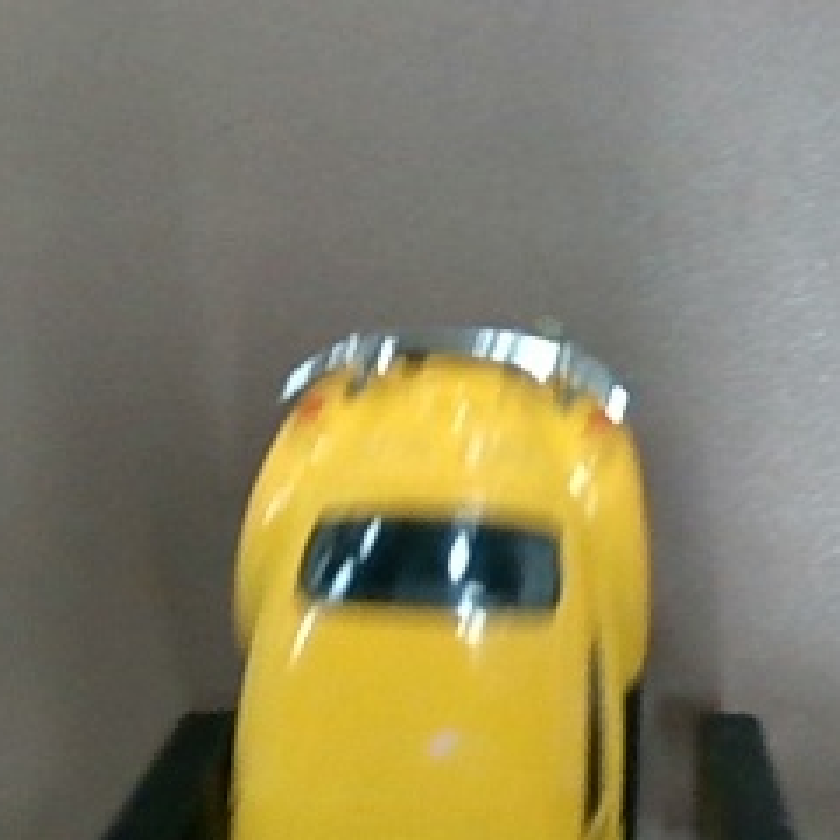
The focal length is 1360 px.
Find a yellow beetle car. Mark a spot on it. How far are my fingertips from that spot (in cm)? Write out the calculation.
Where the fingertips would meet: at (468, 780), depth ≈ 16.4 cm
Yellow beetle car: at (446, 540), depth ≈ 12.1 cm
Forward = object depth − fingertip depth = 12.1 − 16.4 = -4.3 cm
Right of the fingertips ≈ 0.1 cm
Down from the fingertips ≈ -3.8 cm
Straight-line distance = √(forward² + right² + down²) = √((-4.3)² + 0.1² + (-3.8)²) = 5.7 cm
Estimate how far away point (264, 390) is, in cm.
16.7
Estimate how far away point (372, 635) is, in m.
0.12
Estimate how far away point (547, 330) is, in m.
0.17
